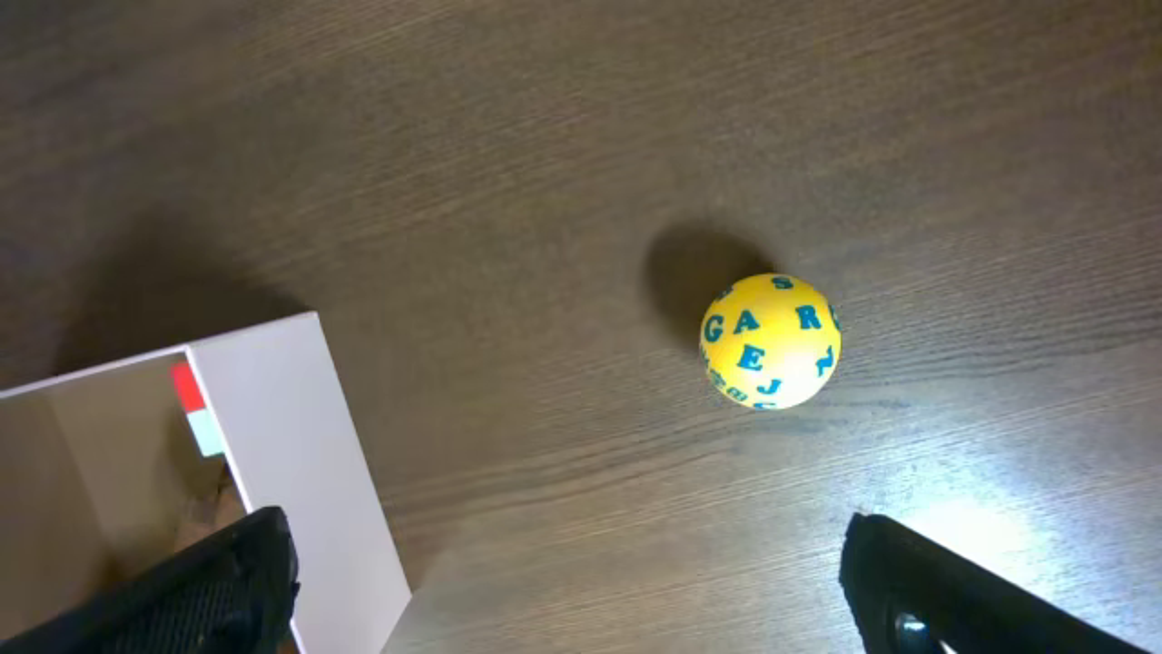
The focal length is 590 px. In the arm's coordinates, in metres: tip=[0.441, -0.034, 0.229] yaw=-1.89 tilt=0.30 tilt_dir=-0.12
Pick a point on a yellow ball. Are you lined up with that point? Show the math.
Yellow ball: pixel (772, 338)
Going straight down, the gripper lands at: (603, 332)
Gap right in the picture ≈ 0.077 m
Gap up in the picture ≈ 0.007 m
Picture right, in the arm's axes = (cos(yaw), sin(yaw)) = (cos(-1.89), sin(-1.89)) = (-0.314, -0.949)
Picture up, in the arm's axes = (-sin(yaw), cos(yaw)) = (0.949, -0.314)
Move = gap right × picture right + gap up × picture up = 0.077 × (-0.314, -0.949) + 0.007 × (0.949, -0.314) = (-0.018, -0.075) m
Target = tip + move = (0.441, -0.034) + (-0.018, -0.075) = (0.423, -0.109) m
Distance to move = √((-0.018)² + (-0.075)²) = 0.077 m
Lined up (within 0.02 m)? 0.077 ≥ 0.02, so no
